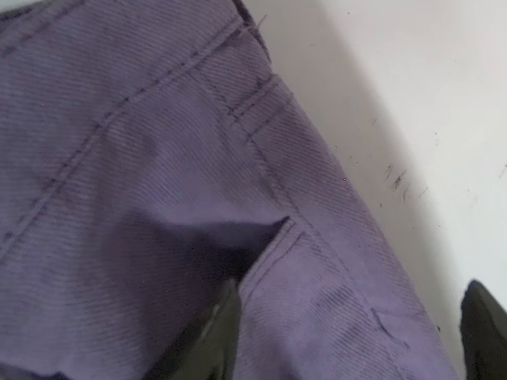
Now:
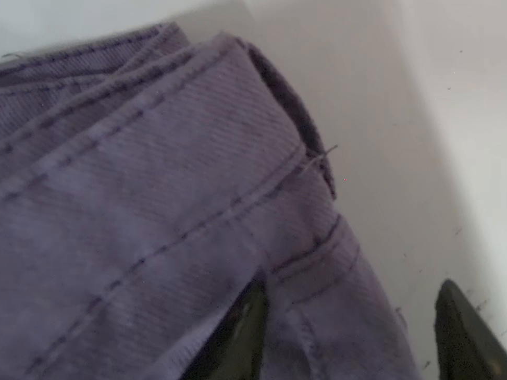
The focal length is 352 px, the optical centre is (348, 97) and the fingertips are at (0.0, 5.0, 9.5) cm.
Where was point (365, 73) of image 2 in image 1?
[283, 5]
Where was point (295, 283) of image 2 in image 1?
[248, 118]
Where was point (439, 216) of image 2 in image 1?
[358, 112]
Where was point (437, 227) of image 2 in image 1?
[358, 121]
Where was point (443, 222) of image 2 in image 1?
[362, 116]
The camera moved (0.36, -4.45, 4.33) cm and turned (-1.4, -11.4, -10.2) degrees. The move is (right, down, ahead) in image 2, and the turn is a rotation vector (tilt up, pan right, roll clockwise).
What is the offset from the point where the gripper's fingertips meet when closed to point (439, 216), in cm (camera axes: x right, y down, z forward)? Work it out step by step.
Match in image 1: (358, 112)
Lens distortion: small
With the camera's turn undone = (358, 112) rotated by (1.4, 11.4, 10.2) degrees = (427, 112)
Shift in y = 112 − 216 = -104 px
Pixels from centre = 112 − 97 = 15 px
Depth = (focal length × move down − pixels from centre × move ahead) ÷ shift = (352 × (-4.45) − 15 × 4.33) ÷ (-104) = (-1566.4 − 64.95) ÷ (-104) = -1631.35 ÷ (-104) = 15.7 cm
Right of the camera ≈ 4.1 cm
Down from the camera ≈ 5.0 cm
Offset = (right, down, depth) − fingertips = (4.1, 5.0, 15.7) − (0.0, 5.0, 9.5) = (4.1, 0.0, 6.2) cm
Would the fingertips close on that exact spot? no
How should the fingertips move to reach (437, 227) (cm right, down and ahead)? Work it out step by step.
Match in image 1: (358, 121)
Lens distortion: small
With the camera's turn undone = (358, 121) rotated by (1.4, 11.4, 10.2) degrees = (425, 121)
Shift in y = 121 − 227 = -106 px
Pixels from centre = 121 − 97 = 24 px
Depth = (focal length × move down − pixels from centre × move ahead) ÷ shift = (352 × (-4.45) − 24 × 4.33) ÷ (-106) = (-1566.4 − 103.92) ÷ (-106) = -1670.32 ÷ (-106) = 15.8 cm
Right of the camera ≈ 4.0 cm
Down from the camera ≈ 5.5 cm
Offset = (right, down, depth) − fingertips = (4.0, 5.5, 15.8) − (0.0, 5.0, 9.5) = (4.0, 0.5, 6.3) cm
Would the fingertips close on that exact spot? no
